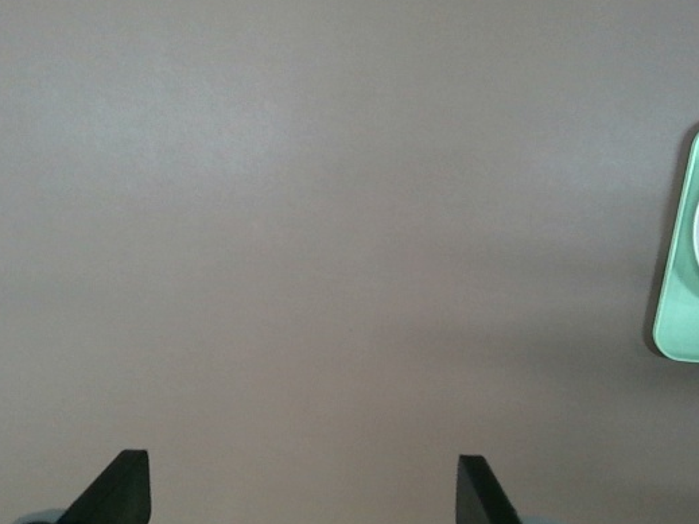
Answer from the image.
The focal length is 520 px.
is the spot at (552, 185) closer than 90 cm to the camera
yes

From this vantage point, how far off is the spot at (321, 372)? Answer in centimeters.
61

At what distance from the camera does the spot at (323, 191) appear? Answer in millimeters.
577

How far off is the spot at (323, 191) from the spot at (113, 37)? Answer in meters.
0.28

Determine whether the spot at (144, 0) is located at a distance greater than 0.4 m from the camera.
yes

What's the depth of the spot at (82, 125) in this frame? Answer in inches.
23

